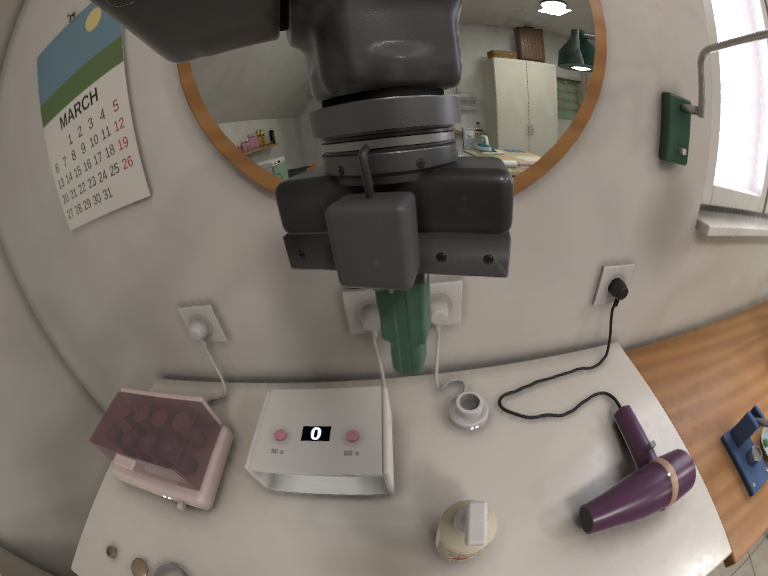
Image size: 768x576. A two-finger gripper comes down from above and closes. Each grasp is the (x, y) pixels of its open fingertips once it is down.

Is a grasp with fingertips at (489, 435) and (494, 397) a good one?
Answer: No

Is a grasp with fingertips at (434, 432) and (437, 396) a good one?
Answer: No

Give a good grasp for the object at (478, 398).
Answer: [[441, 410], [493, 417]]

